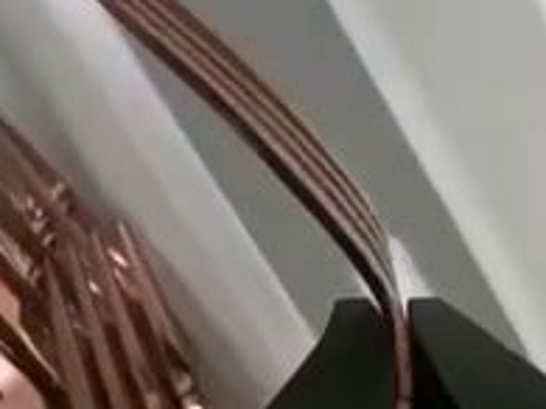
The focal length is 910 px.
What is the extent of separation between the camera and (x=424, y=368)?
0.289 ft

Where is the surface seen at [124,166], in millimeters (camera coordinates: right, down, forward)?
(-21, -6, 133)

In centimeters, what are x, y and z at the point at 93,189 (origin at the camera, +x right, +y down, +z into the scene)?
(-2.6, -0.2, 13.4)

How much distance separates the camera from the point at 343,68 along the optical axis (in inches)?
6.50

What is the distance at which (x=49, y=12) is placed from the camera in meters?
0.12

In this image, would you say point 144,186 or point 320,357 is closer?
point 320,357

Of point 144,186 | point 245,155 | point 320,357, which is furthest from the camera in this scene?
point 245,155

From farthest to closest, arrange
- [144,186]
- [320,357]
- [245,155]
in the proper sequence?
[245,155] → [144,186] → [320,357]

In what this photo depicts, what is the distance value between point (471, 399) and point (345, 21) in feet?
0.33

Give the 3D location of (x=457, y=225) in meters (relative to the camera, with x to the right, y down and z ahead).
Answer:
(0.036, 0.004, 0.176)

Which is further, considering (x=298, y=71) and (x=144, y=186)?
(x=298, y=71)

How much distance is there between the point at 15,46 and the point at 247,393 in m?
0.06

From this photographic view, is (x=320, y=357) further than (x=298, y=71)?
No

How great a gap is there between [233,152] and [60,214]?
0.04 m

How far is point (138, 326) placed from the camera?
5.14 inches

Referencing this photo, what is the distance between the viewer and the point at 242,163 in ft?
0.52

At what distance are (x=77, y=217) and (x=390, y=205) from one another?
0.06 m

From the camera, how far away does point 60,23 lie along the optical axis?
0.12 meters

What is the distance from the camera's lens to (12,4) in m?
0.12

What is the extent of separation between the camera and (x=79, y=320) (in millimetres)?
130

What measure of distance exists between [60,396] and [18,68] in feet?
0.15

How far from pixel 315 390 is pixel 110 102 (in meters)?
0.06

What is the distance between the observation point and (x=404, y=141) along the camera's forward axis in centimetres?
17.1
